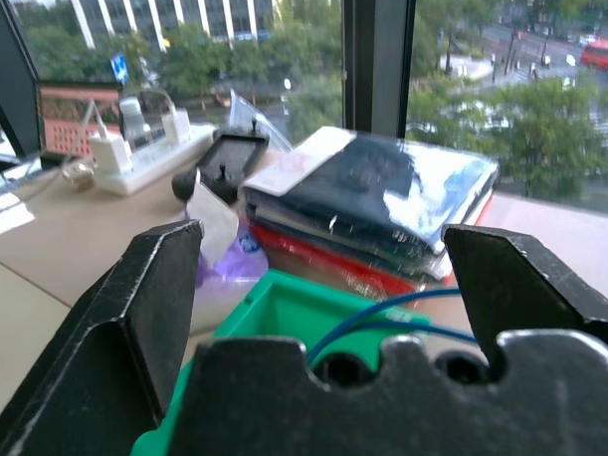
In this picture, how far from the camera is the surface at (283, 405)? 1.8 inches
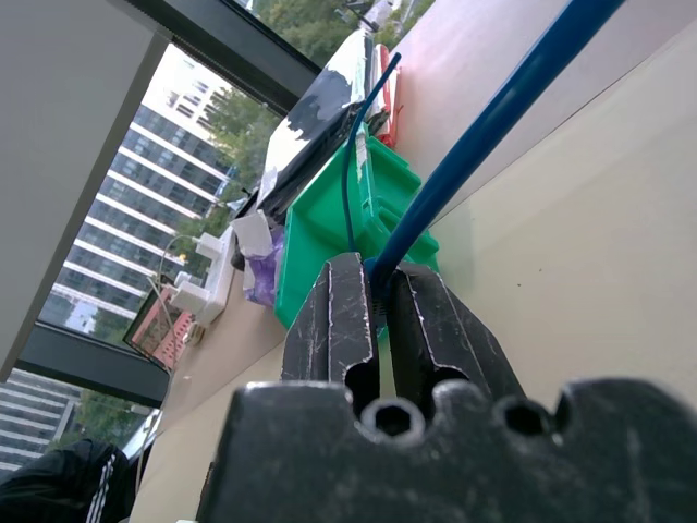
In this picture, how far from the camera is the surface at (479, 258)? 11.3 inches
